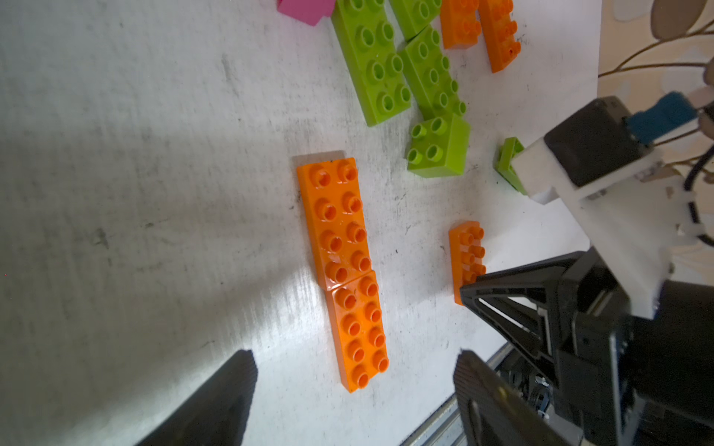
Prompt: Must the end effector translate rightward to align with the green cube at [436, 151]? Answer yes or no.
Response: yes

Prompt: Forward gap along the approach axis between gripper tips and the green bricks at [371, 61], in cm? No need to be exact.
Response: The fingertips would draw level with the green bricks at [371, 61] after a forward move of 9 cm.

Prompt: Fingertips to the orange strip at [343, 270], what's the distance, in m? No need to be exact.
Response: The distance separating the orange strip at [343, 270] from the fingertips is 0.05 m.

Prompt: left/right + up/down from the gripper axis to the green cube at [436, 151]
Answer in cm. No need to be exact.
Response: In gripper coordinates, pointing the fingers straight at the green cube at [436, 151] calls for a shift of 5 cm right and 6 cm up.

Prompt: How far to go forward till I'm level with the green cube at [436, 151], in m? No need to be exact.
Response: For the fingertips to be even with the green cube at [436, 151], the arm must advance 0.09 m.

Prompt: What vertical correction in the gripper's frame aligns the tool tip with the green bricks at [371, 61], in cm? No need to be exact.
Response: The up/down move of the end effector in its own frame that lines it up with the green bricks at [371, 61] is 10 cm up.

